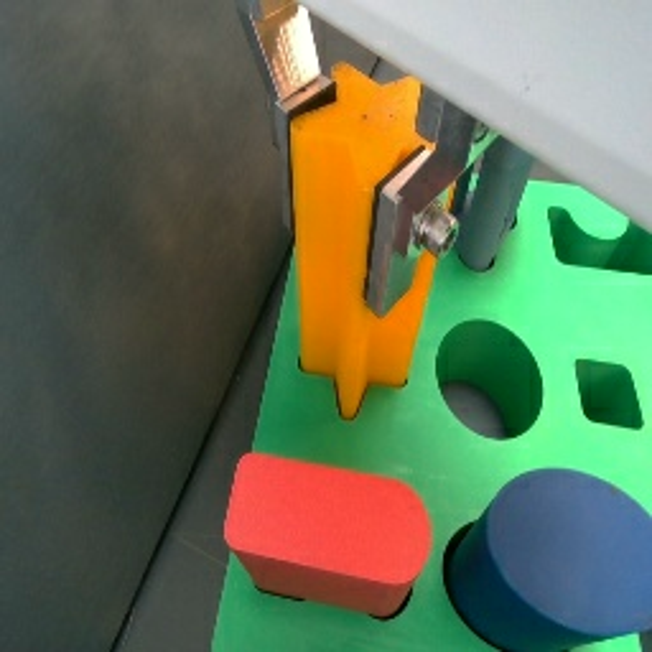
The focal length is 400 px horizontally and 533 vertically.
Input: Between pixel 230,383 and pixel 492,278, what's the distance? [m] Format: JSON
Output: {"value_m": 0.170}
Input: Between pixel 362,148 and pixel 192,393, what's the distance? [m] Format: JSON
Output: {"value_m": 0.163}
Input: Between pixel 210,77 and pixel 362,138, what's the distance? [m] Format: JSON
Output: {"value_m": 0.196}
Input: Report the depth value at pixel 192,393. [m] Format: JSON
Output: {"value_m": 0.240}
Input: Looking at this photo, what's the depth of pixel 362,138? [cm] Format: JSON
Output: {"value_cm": 12.5}
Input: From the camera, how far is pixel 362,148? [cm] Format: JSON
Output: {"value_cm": 12.4}
